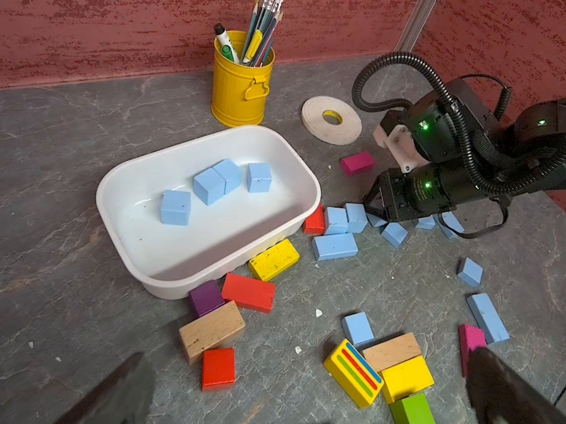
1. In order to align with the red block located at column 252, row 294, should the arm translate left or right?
left
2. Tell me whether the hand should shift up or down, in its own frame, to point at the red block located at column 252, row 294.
down
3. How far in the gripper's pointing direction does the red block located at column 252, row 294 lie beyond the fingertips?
215 mm
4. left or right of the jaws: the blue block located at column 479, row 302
right
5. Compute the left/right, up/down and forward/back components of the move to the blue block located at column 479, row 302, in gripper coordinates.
241 mm to the right; 256 mm down; 271 mm forward
